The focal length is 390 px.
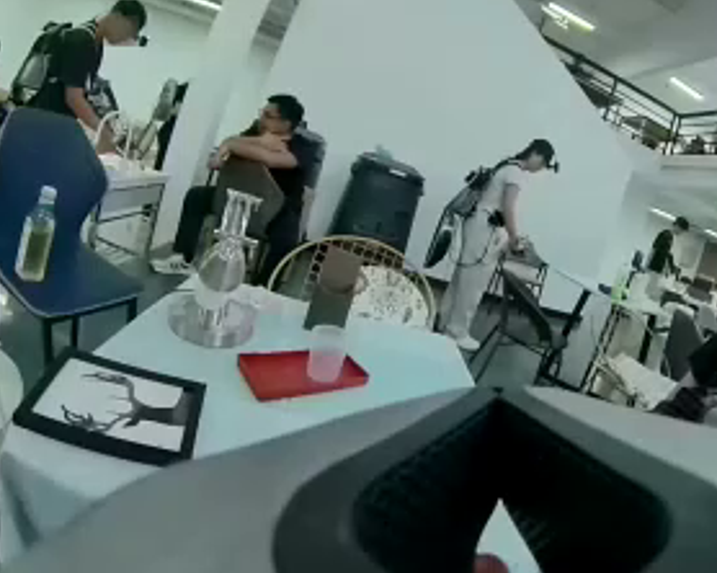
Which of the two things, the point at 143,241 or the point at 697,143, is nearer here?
the point at 143,241

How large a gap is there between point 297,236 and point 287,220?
4.69 inches

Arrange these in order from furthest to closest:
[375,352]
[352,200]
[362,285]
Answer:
[352,200] > [362,285] > [375,352]

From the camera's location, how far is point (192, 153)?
2547mm

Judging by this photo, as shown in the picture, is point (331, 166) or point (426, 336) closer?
point (426, 336)

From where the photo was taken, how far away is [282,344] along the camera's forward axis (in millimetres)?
750

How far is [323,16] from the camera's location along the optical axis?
302.0 cm

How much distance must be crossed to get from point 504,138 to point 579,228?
4.102 ft

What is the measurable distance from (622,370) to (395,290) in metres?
1.018

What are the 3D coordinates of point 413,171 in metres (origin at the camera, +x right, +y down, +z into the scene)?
(0.390, -0.852, 2.828)

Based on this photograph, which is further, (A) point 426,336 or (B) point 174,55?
(B) point 174,55

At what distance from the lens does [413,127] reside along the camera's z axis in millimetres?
3246

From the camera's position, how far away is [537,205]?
3.429 m

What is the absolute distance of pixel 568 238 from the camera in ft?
11.561

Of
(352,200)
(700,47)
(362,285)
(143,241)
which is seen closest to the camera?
(362,285)

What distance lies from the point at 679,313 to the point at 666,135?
14.958 feet

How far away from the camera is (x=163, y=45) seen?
4.451 m

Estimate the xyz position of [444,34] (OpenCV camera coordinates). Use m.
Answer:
(0.668, -2.267, 3.004)

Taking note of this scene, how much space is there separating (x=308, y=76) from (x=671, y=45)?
527.5 cm

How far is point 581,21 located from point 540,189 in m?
4.627

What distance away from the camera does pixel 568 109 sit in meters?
3.143

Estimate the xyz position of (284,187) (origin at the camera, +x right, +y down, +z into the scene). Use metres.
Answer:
(-0.417, -0.530, 2.170)

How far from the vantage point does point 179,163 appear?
2549 mm
